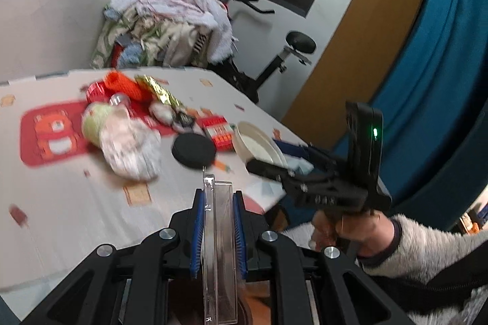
Q1. Would you say the black disc is wider than 200 millimetres? True or false?
A1. False.

